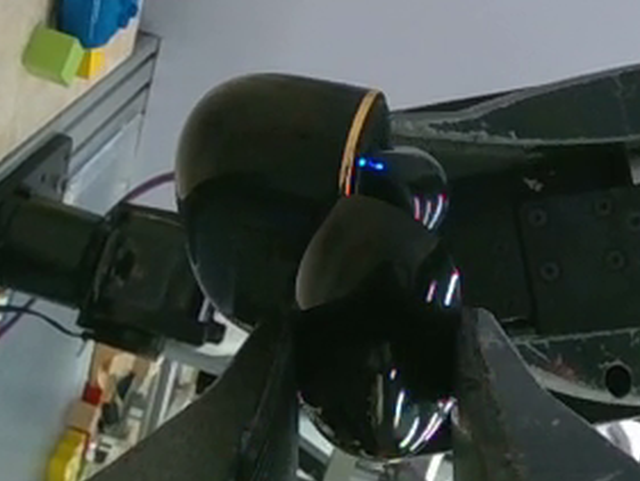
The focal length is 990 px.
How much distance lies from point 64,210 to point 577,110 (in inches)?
17.58

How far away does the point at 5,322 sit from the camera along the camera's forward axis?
69.6cm

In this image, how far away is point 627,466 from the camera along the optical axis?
8.9cm

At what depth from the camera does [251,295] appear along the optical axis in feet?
0.49

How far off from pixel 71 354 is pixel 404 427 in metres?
0.87

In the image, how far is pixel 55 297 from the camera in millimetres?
626

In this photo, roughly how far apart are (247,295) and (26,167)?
0.53 meters

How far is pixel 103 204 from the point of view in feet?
2.93

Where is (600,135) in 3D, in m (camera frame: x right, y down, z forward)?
(0.071, -0.027, 0.246)

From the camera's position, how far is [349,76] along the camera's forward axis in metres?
0.87

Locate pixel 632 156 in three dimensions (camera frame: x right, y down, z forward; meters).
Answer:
(0.084, -0.023, 0.261)

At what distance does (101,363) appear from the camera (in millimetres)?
1063

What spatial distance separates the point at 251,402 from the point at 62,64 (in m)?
0.53

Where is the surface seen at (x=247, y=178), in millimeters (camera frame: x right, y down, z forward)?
(-10, -9, 142)

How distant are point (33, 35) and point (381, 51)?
34.9cm

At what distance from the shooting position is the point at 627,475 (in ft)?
0.29

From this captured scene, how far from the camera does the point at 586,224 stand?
26.1cm
